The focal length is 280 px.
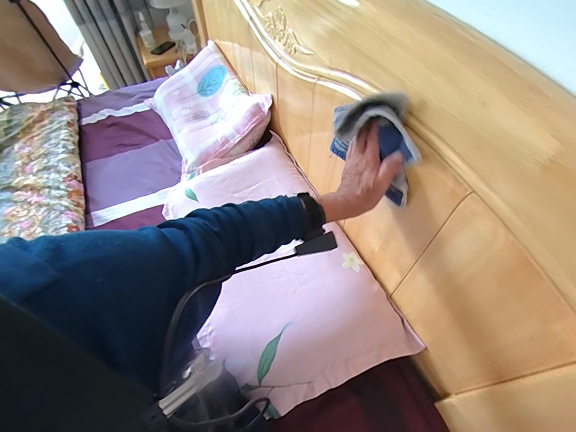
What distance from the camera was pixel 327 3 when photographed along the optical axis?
1.786ft

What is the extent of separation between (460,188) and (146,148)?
1.120 meters

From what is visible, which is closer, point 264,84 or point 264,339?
point 264,339

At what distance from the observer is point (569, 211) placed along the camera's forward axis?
0.899 ft

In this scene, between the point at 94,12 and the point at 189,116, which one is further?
the point at 94,12

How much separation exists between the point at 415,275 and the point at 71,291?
1.687ft

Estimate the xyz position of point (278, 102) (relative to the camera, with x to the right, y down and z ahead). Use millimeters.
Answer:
(-29, -347, 869)

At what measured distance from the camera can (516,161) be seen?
302mm

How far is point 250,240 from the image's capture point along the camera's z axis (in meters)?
0.389

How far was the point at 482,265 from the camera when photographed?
0.378 m

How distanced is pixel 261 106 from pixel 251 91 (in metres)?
0.179

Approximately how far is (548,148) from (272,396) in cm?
57.0

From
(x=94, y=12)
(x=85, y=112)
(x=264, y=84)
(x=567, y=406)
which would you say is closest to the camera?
(x=567, y=406)

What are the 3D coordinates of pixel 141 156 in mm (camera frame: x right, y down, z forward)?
(-556, -228, 1082)

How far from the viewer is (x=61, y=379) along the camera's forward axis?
5.74 inches

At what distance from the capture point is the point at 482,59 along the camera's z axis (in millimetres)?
312

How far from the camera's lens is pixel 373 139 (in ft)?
1.495

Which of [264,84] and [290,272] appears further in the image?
[264,84]

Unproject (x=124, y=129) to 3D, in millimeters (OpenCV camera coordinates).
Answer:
(-698, -367, 1212)

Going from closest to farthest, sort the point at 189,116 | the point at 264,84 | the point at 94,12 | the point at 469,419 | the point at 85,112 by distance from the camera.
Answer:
the point at 469,419, the point at 264,84, the point at 189,116, the point at 85,112, the point at 94,12

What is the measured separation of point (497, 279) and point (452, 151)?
173 millimetres

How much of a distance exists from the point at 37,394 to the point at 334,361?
513 millimetres

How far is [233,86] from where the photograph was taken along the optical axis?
1.095 meters
